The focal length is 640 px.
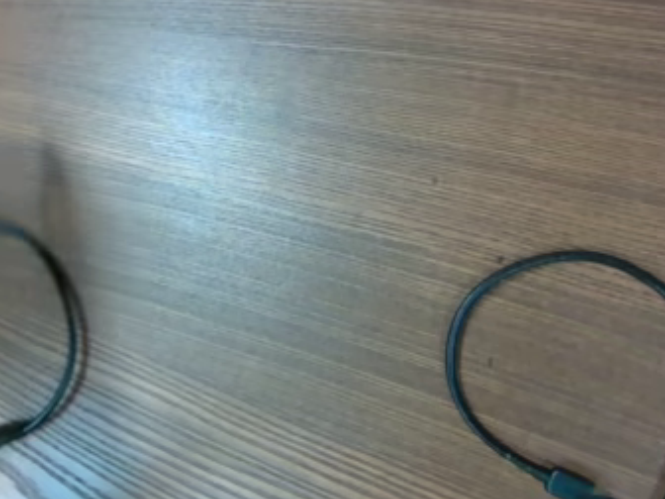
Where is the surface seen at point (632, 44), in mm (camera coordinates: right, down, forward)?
(156, -107, 360)

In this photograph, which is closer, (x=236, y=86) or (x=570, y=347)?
(x=570, y=347)

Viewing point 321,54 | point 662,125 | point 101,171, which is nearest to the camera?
point 662,125

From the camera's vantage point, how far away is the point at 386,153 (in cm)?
39.2

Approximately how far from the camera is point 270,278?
0.405 meters

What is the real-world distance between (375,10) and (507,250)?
165 millimetres

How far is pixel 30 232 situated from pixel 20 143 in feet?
0.229

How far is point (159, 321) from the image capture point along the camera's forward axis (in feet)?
1.394

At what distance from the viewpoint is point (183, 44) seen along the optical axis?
439 mm

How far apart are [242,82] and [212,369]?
0.619 ft

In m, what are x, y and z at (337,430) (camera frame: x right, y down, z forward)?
(0.002, 0.109, 0.384)

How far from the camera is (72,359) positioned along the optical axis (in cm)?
44.2

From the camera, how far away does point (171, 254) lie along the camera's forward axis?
1.401 ft

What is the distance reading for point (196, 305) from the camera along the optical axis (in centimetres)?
41.8

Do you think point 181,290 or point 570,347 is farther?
point 181,290

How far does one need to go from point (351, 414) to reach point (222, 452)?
90mm

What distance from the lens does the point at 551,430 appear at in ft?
1.154

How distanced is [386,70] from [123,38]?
7.66 inches

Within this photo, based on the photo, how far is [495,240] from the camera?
369 millimetres

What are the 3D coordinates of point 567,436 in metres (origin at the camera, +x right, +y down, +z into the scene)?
(0.124, 0.100, 0.349)

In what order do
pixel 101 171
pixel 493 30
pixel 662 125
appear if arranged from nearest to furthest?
pixel 662 125
pixel 493 30
pixel 101 171

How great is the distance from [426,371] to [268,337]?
0.100 m

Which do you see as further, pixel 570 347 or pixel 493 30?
pixel 493 30
